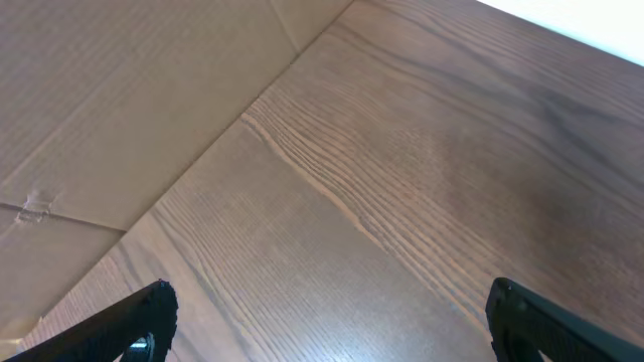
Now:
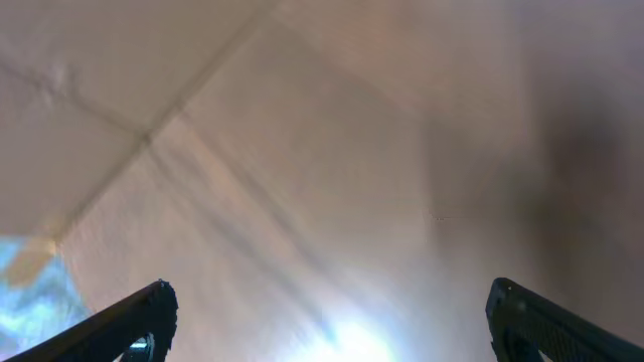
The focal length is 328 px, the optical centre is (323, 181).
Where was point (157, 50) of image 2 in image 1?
[136, 175]
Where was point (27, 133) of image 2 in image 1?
[4, 258]
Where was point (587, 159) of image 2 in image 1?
hidden
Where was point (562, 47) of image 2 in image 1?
[494, 216]
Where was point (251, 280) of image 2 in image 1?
out of view
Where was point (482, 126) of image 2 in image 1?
[422, 284]
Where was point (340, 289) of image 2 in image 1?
out of view
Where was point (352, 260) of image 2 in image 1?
out of view
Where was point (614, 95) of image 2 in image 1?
[534, 270]
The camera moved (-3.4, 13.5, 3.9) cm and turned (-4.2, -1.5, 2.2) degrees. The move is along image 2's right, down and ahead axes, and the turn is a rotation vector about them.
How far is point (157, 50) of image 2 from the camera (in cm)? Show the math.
Match in image 1: (136, 175)
Lens distortion: small
With the camera's turn undone = (136, 175) rotated by (4.2, 1.5, -2.2) degrees = (146, 158)
Disparity in y = 158 - 50 = 108 px
Pixels from centre = 158 - 181 = -23 px
Depth = (focal length * move down - pixels from centre * move ahead) / disparity = (328 * 13.5 - (-23) * 3.9) / 108 = (4428 - (-89.7)) / 108 = 4517.7 / 108 = 41.8 cm
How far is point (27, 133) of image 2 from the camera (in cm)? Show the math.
Match in image 1: (4, 258)
Lens distortion: small
With the camera's turn undone = (4, 258) rotated by (4.2, 1.5, -2.2) degrees = (28, 243)
Disparity in y = 243 - 133 = 110 px
Pixels from centre = 243 - 181 = 62 px
Depth = (focal length * move down - pixels from centre * move ahead) / disparity = (328 * 13.5 - 62 * 3.9) / 110 = (4428 - 241.8) / 110 = 4186.2 / 110 = 38.1 cm
